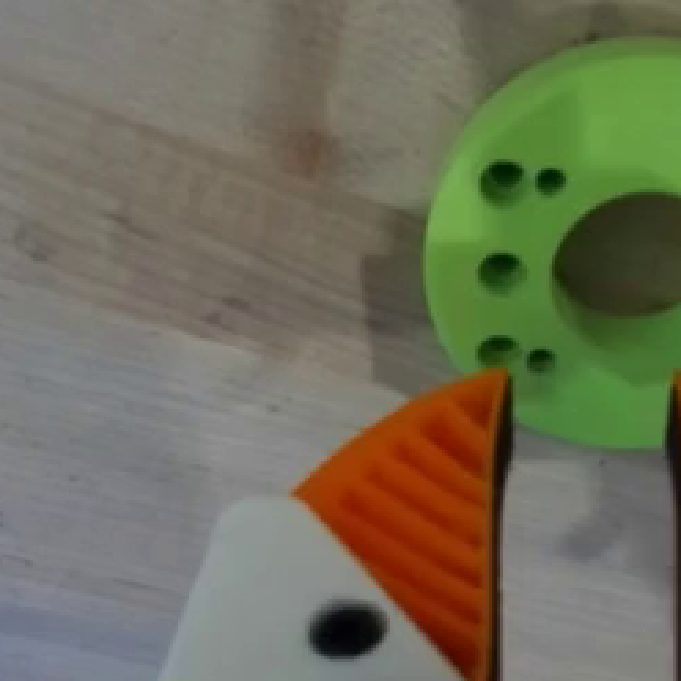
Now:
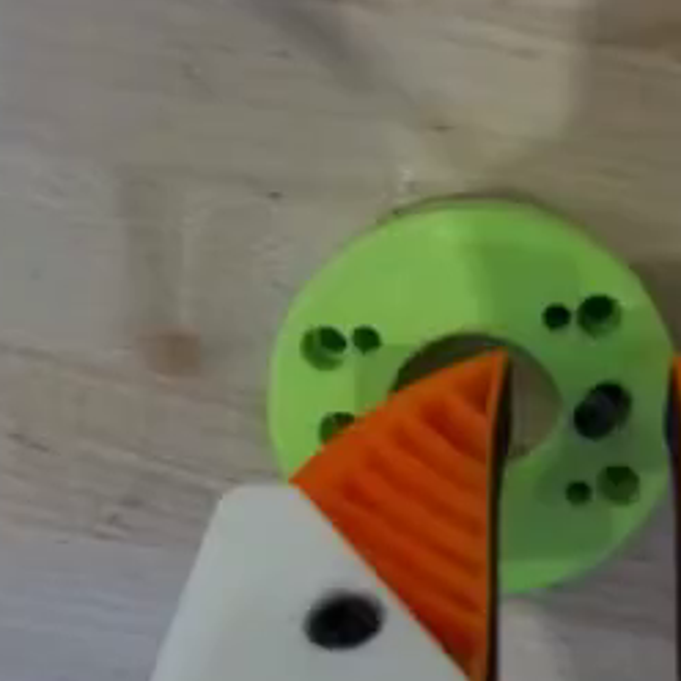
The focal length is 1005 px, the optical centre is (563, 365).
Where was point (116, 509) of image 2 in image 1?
[219, 308]
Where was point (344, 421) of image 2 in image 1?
[506, 269]
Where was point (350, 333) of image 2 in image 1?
[534, 173]
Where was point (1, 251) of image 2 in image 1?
[124, 5]
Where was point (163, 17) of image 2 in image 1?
out of view
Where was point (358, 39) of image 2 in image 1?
out of view
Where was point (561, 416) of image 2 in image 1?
out of view
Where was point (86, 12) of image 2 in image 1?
out of view
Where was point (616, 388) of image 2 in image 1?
out of view
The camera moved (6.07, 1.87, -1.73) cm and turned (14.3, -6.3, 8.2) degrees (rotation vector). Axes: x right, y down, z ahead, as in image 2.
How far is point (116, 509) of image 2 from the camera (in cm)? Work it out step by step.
Match in image 1: (219, 308)
Lens distortion: small
Corrected for the turn = (219, 308) rotated by (-14.3, 6.3, -8.2) degrees = (346, 601)
Shift in x = 346 - 116 = 230 px
Pixels from centre = 346 - 563 = -217 px
Depth = (focal length * move right - pixels from centre * move ahead) / shift = (1005 * 6.07 - (-217) * (-1.73)) / 230 = (6100.35 - 375.41) / 230 = 5724.94 / 230 = 24.9 cm
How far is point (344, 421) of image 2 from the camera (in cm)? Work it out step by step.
Match in image 1: (506, 269)
Lens distortion: small
Corrected for the turn = (506, 269) rotated by (-14.3, 6.3, -8.2) degrees = (622, 522)
Shift in x = 622 - 344 = 278 px
Pixels from centre = 622 - 563 = 59 px
Depth = (focal length * move right - pixels from centre * move ahead) / shift = (1005 * 6.07 - 59 * (-1.73)) / 278 = (6100.35 - (-102.07)) / 278 = 6202.42 / 278 = 22.3 cm
